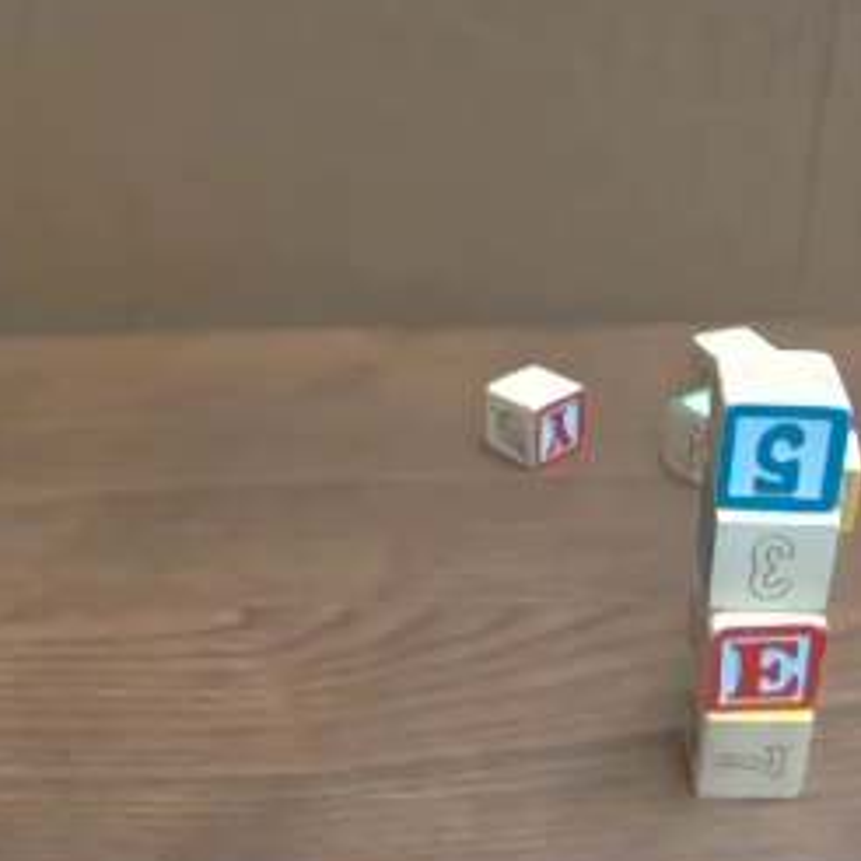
Could a parallel gripper set to 2.4 cm close around the J-marked cube at 530,400?
(A) Yes (B) No
Answer:
B
